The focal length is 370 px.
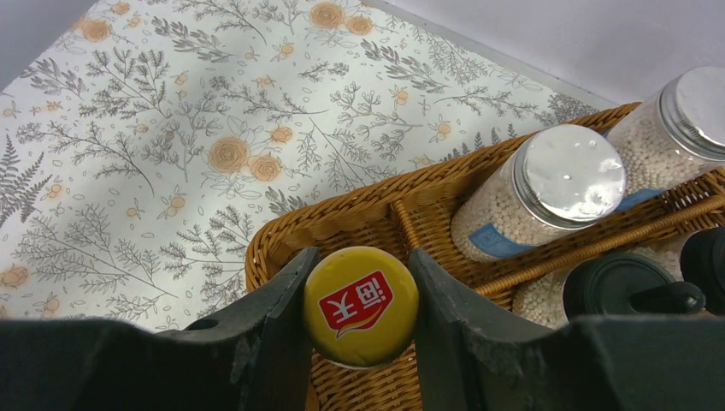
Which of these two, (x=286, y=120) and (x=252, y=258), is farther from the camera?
(x=286, y=120)

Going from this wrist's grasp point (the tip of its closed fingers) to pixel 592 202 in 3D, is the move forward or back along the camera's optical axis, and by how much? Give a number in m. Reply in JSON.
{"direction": "forward", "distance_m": 0.043}

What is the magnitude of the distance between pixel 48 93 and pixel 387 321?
18.22 inches

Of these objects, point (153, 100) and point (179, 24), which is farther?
point (179, 24)

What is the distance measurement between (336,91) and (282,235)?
18.9 cm

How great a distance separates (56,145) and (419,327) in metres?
0.421

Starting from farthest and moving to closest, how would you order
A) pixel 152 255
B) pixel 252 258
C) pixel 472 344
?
pixel 152 255
pixel 252 258
pixel 472 344

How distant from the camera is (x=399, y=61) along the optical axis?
0.410 metres

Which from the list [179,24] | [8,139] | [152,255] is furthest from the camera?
[179,24]

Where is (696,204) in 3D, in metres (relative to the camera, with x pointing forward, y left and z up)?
(0.299, -0.270, 0.004)

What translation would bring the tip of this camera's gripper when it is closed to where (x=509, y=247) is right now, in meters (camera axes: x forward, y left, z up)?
(0.109, -0.102, -0.008)

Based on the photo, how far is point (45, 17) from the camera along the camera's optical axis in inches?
16.25

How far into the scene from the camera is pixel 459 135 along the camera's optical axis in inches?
15.07

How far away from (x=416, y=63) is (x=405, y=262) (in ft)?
0.739

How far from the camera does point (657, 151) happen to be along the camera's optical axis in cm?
23.0

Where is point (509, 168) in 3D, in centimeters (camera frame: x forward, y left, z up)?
(21.3, -8.3, 2.4)

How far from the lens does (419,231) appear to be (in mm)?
344

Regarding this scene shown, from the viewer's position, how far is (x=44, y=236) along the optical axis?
13.09 inches

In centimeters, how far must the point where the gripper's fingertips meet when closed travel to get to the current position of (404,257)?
18.7

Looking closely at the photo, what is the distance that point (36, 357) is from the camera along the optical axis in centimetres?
3.2

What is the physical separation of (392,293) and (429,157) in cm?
28.9

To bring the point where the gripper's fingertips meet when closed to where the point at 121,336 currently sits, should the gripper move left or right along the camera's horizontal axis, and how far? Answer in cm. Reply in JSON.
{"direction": "left", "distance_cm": 2.2}

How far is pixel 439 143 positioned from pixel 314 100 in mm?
138

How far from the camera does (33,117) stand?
37.0 centimetres

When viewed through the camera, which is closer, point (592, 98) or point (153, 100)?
point (153, 100)

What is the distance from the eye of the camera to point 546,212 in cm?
19.3

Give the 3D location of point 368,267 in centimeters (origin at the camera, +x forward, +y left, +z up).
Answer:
(10.3, -0.1, -1.6)
